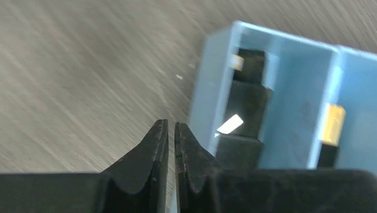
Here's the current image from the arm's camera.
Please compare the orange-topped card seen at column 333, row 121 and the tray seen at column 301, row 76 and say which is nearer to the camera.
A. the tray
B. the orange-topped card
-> A
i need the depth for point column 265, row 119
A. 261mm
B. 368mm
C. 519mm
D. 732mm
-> A
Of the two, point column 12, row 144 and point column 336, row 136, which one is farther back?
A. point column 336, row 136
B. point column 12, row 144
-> A
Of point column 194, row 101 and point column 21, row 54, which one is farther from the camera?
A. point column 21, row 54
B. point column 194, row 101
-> B
